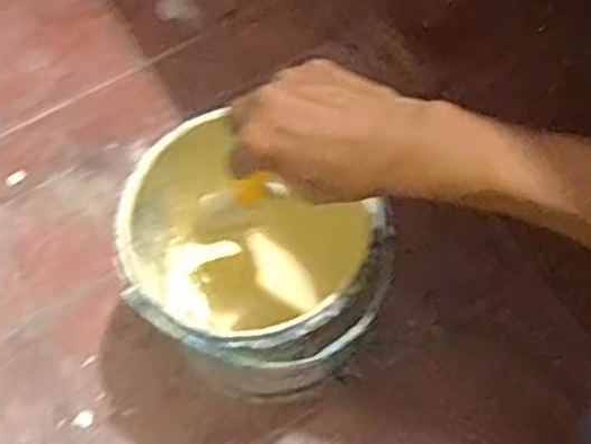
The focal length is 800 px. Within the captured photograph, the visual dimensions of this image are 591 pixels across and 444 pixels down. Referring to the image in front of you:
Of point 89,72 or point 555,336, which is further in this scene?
point 89,72

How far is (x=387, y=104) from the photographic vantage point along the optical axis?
1.429 feet

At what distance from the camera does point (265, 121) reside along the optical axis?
1.458 feet

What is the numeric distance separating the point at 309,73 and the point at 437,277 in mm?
303

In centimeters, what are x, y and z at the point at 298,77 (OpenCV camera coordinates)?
(0.2, -8.2, 45.4)

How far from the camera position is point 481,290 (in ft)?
2.30

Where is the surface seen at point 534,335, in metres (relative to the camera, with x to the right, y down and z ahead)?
(0.205, 0.097, 0.685)

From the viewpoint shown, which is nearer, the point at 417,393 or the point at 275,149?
the point at 275,149

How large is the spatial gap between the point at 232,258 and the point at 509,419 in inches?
10.57

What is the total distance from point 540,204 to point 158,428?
408 millimetres

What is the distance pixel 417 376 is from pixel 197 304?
0.641 feet

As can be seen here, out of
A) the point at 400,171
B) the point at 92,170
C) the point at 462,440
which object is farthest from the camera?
the point at 92,170

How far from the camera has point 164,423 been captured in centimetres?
68.0

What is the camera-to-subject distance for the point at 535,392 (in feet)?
2.20

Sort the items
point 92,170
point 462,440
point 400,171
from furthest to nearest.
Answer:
1. point 92,170
2. point 462,440
3. point 400,171

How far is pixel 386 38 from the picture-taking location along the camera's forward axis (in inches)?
33.27

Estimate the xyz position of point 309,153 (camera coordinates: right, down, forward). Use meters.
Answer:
(0.007, -0.037, 0.439)

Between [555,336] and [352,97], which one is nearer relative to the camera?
[352,97]

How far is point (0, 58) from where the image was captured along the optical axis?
84.8 centimetres

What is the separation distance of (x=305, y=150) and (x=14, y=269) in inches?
16.48

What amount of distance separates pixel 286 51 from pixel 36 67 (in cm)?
26.3

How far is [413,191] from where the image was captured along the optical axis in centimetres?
43.5

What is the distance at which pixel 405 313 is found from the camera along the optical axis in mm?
692
